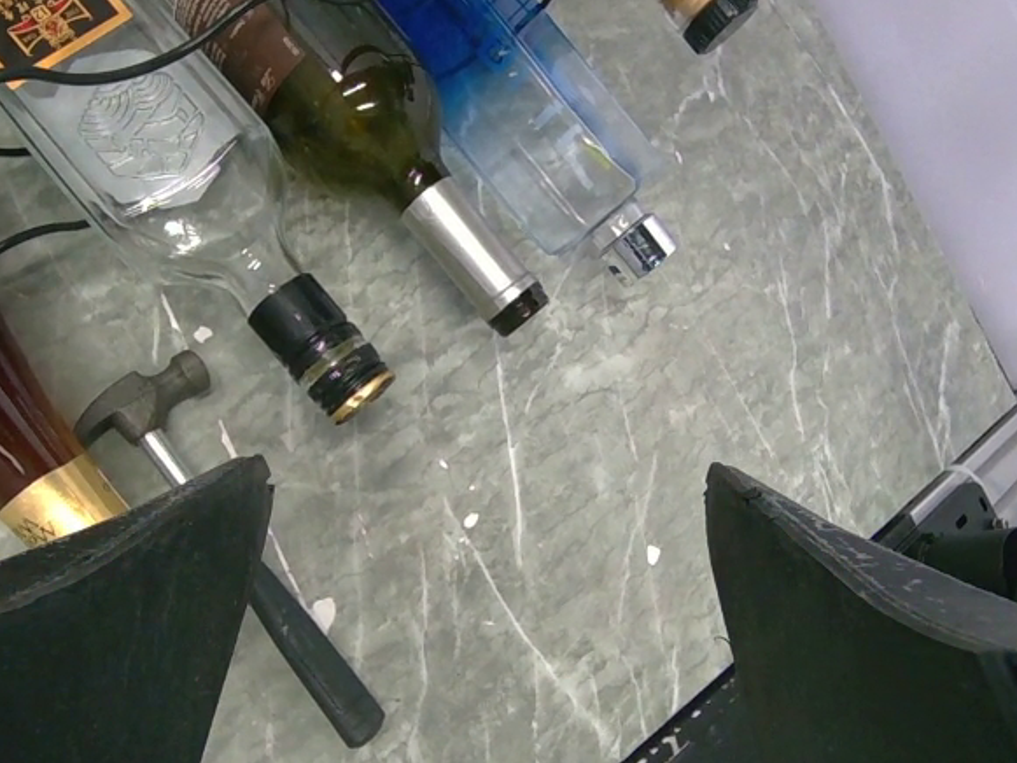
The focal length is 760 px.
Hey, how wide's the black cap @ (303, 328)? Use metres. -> 0.027
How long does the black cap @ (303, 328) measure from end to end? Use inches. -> 2.0
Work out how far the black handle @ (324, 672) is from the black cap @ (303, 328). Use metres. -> 0.133
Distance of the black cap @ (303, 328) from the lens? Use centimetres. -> 26.3
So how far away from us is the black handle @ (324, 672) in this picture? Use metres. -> 0.290
